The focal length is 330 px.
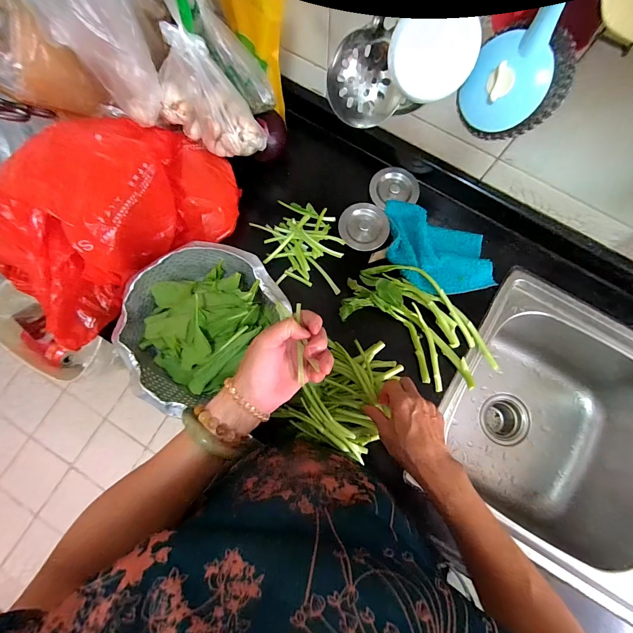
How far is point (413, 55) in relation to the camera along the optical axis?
254mm

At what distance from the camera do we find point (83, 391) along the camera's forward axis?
1.302 metres

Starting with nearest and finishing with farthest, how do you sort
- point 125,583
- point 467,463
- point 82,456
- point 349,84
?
point 125,583 < point 349,84 < point 467,463 < point 82,456

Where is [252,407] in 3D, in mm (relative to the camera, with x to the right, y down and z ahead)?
(-68, 97, 351)

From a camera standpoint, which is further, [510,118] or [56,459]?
[56,459]

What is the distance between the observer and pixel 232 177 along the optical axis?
545 millimetres

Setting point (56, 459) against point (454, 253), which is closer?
point (454, 253)

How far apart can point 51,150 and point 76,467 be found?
1.393m

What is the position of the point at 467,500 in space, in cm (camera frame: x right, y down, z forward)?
(16.6, 20.2, 36.2)

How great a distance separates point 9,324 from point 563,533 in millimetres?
1256

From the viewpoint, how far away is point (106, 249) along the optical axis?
0.379 m

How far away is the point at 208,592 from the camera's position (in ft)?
0.587

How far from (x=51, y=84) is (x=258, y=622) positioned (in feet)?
2.079

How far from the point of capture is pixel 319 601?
183 mm

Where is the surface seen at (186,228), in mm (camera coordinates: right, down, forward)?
(-209, -142, 530)

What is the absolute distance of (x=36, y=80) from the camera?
0.428m

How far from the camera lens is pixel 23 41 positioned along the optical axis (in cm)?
39.5

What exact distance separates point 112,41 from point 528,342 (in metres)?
0.931

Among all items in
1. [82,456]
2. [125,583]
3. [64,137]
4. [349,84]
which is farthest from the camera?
[82,456]

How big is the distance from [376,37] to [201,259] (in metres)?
0.351

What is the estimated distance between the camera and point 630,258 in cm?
54.4

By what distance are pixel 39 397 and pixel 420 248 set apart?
1569 mm

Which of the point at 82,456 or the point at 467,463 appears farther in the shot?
the point at 82,456
